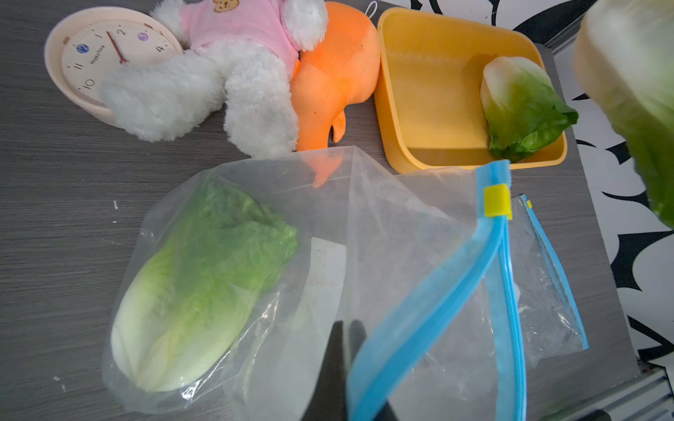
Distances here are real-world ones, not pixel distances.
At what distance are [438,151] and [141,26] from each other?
44.2 centimetres

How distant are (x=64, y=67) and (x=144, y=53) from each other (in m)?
0.073

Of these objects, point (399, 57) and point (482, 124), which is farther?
point (482, 124)

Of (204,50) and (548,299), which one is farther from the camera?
(548,299)

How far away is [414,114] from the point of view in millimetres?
412

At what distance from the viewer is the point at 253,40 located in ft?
0.811

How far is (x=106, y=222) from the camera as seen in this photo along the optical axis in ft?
0.836

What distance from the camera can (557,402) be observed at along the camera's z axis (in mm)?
390

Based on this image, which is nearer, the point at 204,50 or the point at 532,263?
the point at 204,50

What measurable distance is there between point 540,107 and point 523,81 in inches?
2.23

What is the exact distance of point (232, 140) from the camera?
0.716ft

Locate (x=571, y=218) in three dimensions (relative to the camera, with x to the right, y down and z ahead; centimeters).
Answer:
(47.9, 3.3, 49.4)

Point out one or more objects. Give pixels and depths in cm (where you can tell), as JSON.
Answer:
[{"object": "bear", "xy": [248, 92], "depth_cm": 22.0}, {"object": "orange toy", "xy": [336, 76], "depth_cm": 29.1}, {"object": "tray", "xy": [392, 109], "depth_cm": 31.5}, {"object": "yellow hard-plastic slider", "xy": [497, 200]}, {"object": "zipper bag", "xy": [383, 218]}]

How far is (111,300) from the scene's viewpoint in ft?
0.797

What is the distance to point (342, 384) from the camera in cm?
6.4

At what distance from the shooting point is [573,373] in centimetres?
41.5

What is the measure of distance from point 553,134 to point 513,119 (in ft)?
0.218

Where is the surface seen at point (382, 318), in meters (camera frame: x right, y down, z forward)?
(0.013, 0.035, 0.076)
